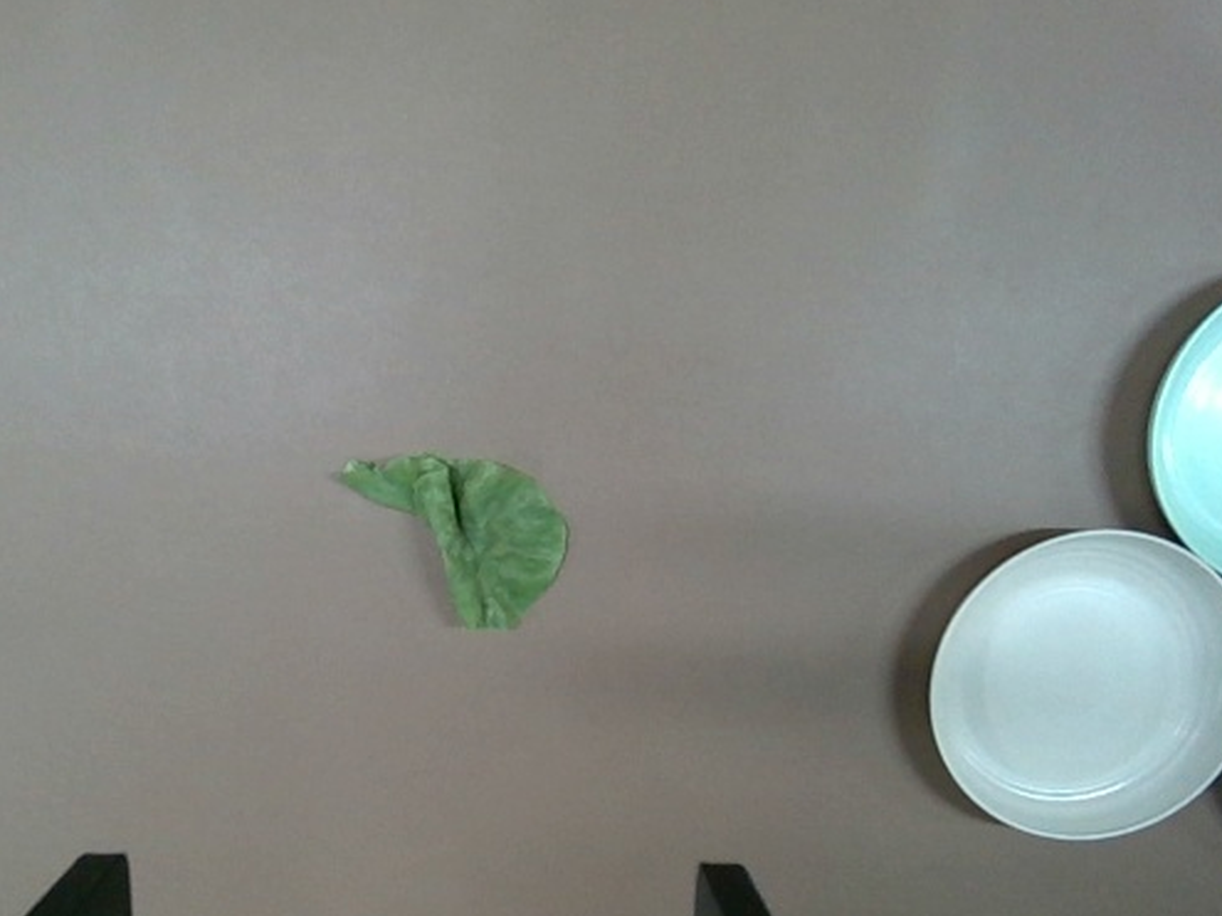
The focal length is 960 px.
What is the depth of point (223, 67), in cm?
57.1
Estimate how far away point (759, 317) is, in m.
0.58
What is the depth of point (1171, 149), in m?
0.56
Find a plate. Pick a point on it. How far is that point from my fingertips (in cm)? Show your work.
Where the fingertips would meet: pixel (414, 910), depth ≈ 16.4 cm
Plate: pixel (1094, 667), depth ≈ 60.0 cm
Ahead = object depth − fingertip depth = 60.0 − 16.4 = 43.6 cm
Right of the fingertips ≈ 40.3 cm
Down from the fingertips ≈ 1.3 cm
Straight-line distance = √(ahead² + right² + down²) = √(43.6² + 40.3² + 1.3²) = 59.4 cm
